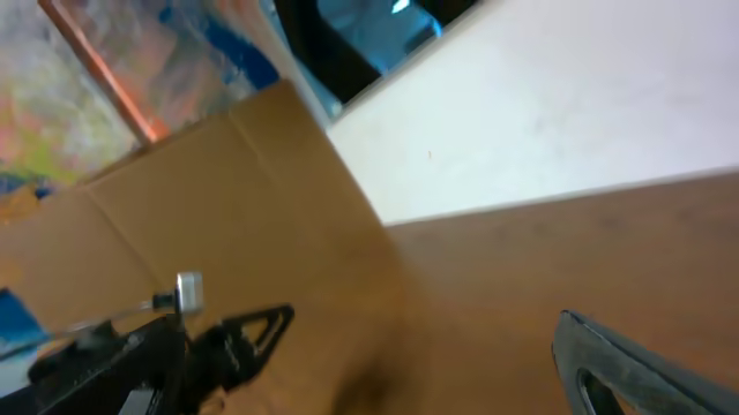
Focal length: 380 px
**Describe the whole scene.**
A blurry, tilted view shows a brown surface meeting a white wall, with a large piece of cardboard on the left. Colorful, shiny items are visible behind the cardboard at the upper left. Dark gripper parts show at the lower left and lower right.

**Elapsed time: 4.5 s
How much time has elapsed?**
The elapsed time is 4.5 seconds.

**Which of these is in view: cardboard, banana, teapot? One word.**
Cardboard

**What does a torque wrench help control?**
How tightly a bolt is turned

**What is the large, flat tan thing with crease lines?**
A piece of cardboard

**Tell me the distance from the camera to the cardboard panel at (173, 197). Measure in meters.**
About 0.969 m.

